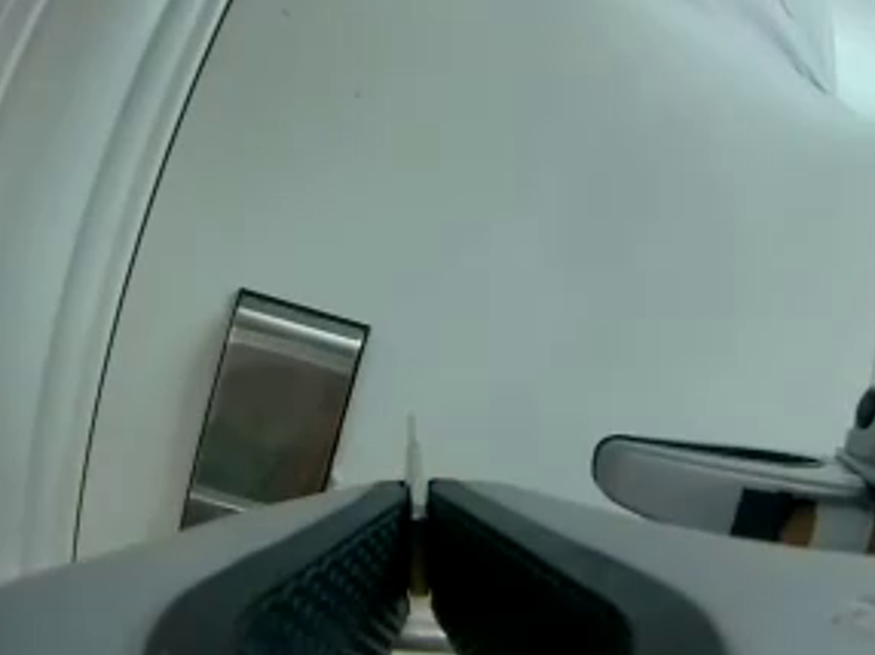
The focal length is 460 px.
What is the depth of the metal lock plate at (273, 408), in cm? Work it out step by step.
Real size ≈ 6.9 cm
Opposite edges: (206, 405), (339, 440)
Size in pixels = √((339 - 206)² + (440 - 405)²) = 138 px
Distance from the camera = focal length × real size / size in pixels = 460 × 6.9 / 138 = 23.0 cm
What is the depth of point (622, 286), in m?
0.26
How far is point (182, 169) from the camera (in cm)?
22.8
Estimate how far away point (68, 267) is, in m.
0.21
